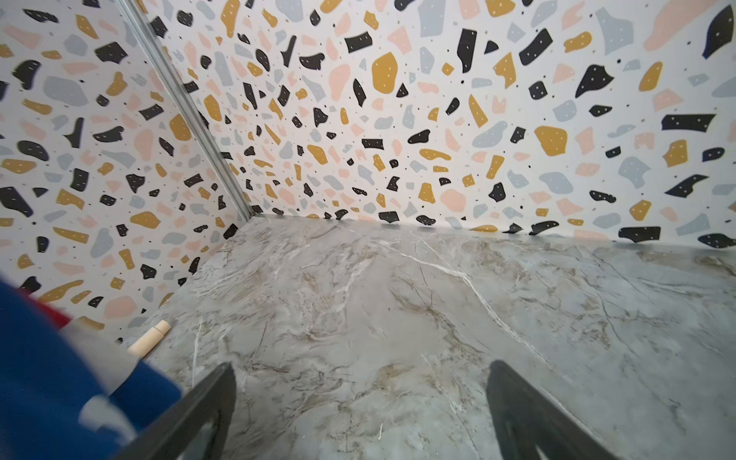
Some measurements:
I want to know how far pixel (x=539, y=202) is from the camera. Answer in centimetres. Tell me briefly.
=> The z-distance from the camera to pixel (x=539, y=202) is 52.3 cm.
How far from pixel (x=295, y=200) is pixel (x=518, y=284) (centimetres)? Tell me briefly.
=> The segment joining pixel (x=518, y=284) and pixel (x=295, y=200) has a length of 62.6 cm.
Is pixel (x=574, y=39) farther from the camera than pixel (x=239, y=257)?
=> No
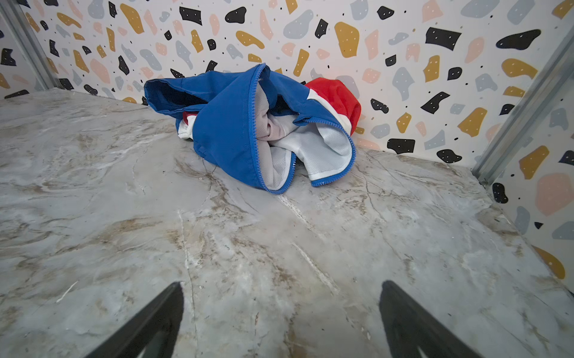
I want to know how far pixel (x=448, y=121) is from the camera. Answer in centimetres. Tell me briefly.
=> The z-distance from the camera to pixel (x=448, y=121) is 40.9 cm.
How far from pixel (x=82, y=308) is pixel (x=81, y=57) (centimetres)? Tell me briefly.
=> The segment joining pixel (x=81, y=57) and pixel (x=82, y=308) has a length of 70.3 cm.
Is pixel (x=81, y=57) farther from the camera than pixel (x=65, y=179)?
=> Yes
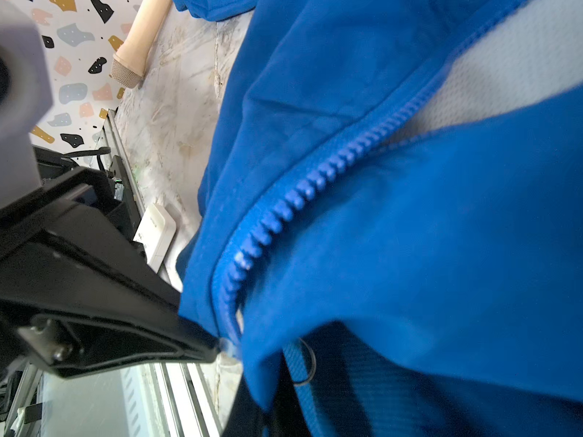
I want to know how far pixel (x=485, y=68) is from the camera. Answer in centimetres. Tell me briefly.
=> The z-distance from the camera to pixel (x=485, y=68) is 8.4 cm.
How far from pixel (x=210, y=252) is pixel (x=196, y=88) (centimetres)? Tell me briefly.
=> The segment joining pixel (x=196, y=88) and pixel (x=210, y=252) has a length of 26.1 cm.
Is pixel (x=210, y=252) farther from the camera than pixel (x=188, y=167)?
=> No
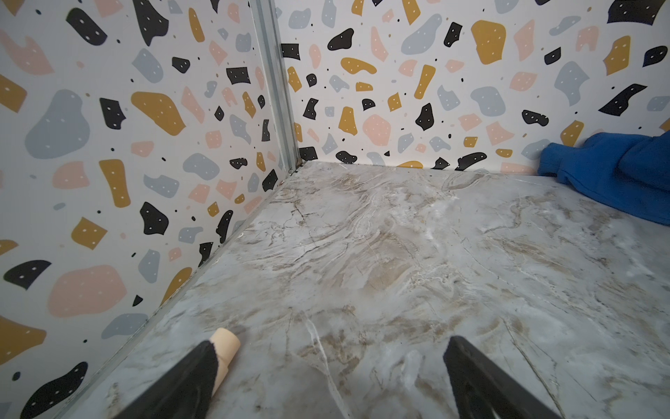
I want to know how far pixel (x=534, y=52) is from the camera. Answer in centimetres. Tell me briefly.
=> The z-distance from the camera to pixel (x=534, y=52) is 34.8 cm.
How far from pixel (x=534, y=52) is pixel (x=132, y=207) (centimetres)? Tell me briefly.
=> The segment joining pixel (x=132, y=207) and pixel (x=534, y=52) has a length of 58.5 cm.
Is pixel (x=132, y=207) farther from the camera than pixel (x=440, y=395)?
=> Yes
